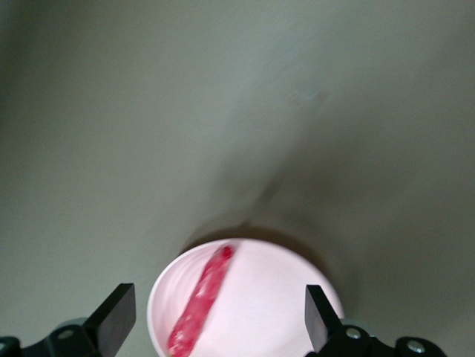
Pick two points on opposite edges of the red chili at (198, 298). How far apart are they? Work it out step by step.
Actual span ≈ 2.4 cm
Endpoints: (191, 295), (211, 305)
Apparent span = sqrt((211 - 191)^2 + (305 - 295)^2) = 22 px
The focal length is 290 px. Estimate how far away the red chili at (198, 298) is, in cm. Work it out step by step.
Distance = focal length * actual span / apparent span = 290 * 2.4 / 22 = 31.6 cm
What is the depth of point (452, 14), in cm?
22.2
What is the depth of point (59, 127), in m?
0.286
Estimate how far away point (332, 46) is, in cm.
23.8
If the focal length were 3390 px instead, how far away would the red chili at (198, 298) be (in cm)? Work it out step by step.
Distance = focal length * actual span / apparent span = 3390 * 2.4 / 22 = 369.8 cm
